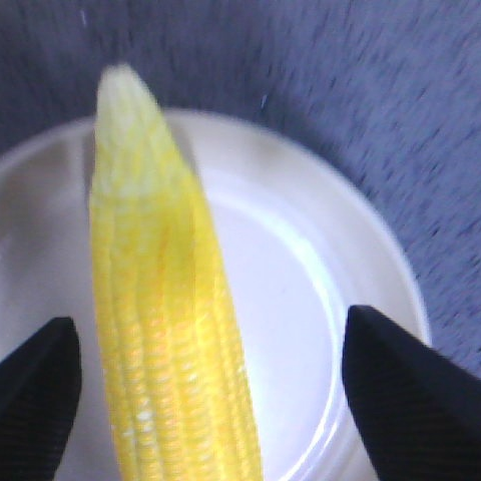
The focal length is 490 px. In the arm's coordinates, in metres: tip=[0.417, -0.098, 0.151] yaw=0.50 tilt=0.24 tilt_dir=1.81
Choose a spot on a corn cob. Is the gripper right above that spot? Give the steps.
Corn cob: pixel (178, 401)
Where the gripper would land: (203, 314)
Error right in the image ≈ -0.007 m
Error up in the image ≈ -0.026 m
Image right, in the arm's axes = (cos(yaw), sin(yaw)) = (cos(0.50), sin(0.50)) = (0.878, 0.479)
Image up, in the arm's axes = (-sin(yaw), cos(yaw)) = (-0.479, 0.878)
Move = error right * image right + error up * image up = -0.007 * (0.878, 0.479) + (-0.026) * (-0.479, 0.878) = (0.006, -0.026) m
New position = tip + move = (0.417, -0.098) + (0.006, -0.026) = (0.423, -0.124) m
Length of the move = sqrt(0.006^2 + (-0.026)^2) = 0.027 m
Lined up (within 0.02 m)? 0.027 >= 0.02, so no
